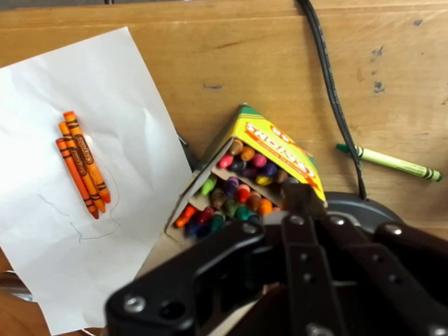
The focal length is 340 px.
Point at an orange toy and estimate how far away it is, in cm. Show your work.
Location: (72, 122)
Edge pixels: (67, 112), (107, 202)
Span in pixels = √((107 − 67)² + (202 − 112)²) = 98 px
Physical span ≈ 8.8 cm
Depth = focal length × physical span ÷ span in pixels = 340 × 8.8 ÷ 98 = 30.5 cm
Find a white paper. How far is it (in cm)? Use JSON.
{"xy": [76, 255], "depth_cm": 35.2}
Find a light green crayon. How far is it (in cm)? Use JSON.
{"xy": [371, 155], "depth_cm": 27.7}
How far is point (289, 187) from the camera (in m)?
0.161
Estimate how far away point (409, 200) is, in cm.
30.0
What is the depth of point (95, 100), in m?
0.276
